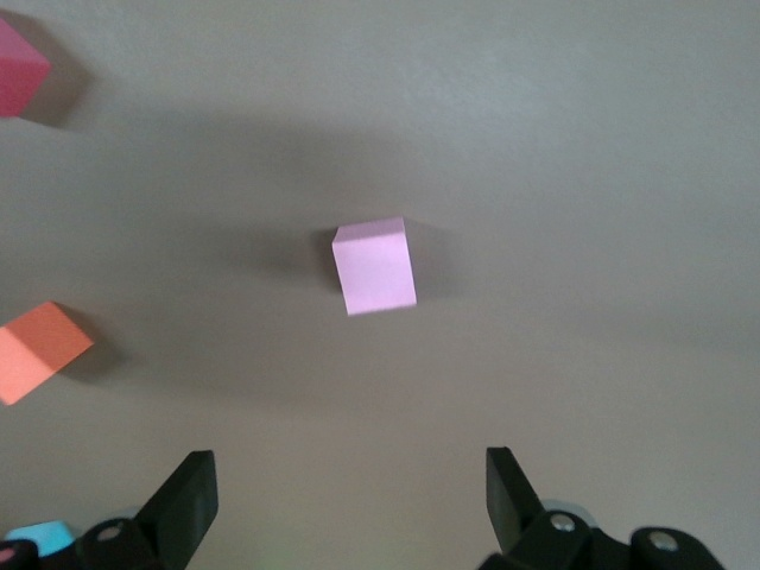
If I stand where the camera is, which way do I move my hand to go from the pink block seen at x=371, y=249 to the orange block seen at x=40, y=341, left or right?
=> left
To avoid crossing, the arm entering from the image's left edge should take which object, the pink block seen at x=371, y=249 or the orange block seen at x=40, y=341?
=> the orange block
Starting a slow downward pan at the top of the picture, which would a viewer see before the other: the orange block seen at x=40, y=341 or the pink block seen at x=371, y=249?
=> the pink block
